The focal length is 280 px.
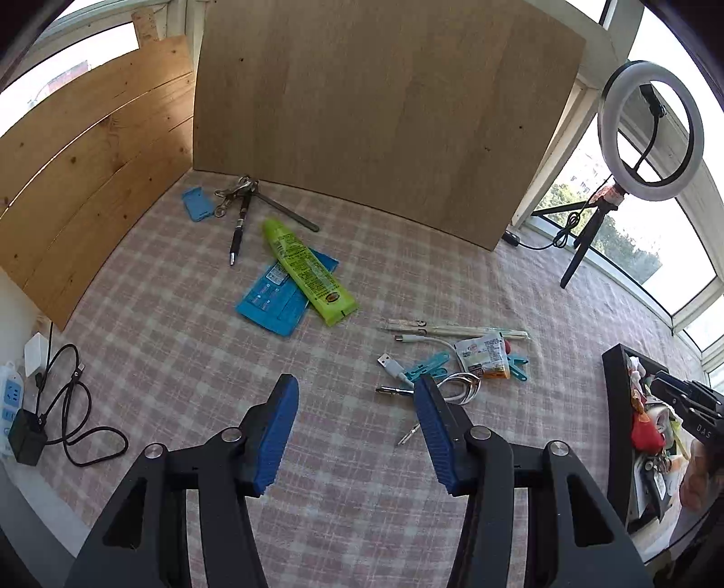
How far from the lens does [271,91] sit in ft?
0.965

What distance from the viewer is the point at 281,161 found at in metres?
0.373

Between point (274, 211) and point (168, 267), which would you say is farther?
point (274, 211)

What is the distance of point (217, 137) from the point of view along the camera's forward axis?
1.150 feet

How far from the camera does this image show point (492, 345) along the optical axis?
0.944ft

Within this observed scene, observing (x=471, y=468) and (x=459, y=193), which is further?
(x=459, y=193)

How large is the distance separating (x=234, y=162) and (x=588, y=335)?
26.83 inches

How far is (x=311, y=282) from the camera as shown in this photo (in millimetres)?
301

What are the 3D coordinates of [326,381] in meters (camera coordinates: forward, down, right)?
(0.260, 0.071, -0.030)

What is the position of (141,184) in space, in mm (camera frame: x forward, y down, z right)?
(301, -189, -334)

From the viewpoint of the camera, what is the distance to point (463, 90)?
256 mm

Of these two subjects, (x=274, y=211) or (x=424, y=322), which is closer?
(x=424, y=322)

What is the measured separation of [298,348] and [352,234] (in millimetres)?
177

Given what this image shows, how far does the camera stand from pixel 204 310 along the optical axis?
10.67 inches

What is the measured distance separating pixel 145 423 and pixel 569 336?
0.581m

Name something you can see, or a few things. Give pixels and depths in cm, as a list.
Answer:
- desk (181, 343): 24.6 cm
- blue packet (271, 306): 28.5 cm
- green tube (307, 272): 30.8 cm

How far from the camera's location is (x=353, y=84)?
0.913 ft
